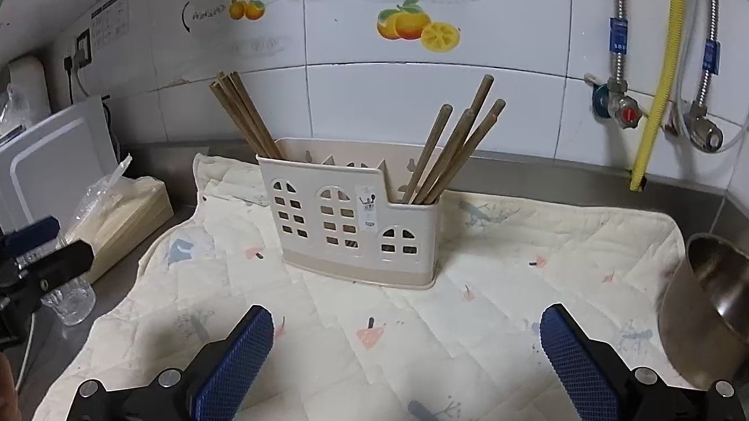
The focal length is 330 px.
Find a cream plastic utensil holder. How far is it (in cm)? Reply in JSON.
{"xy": [340, 219], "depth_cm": 33.0}
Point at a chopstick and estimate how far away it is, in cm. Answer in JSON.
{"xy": [419, 173], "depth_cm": 27.8}
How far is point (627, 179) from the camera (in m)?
0.360
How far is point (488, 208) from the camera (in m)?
0.410
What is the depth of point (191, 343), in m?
0.276
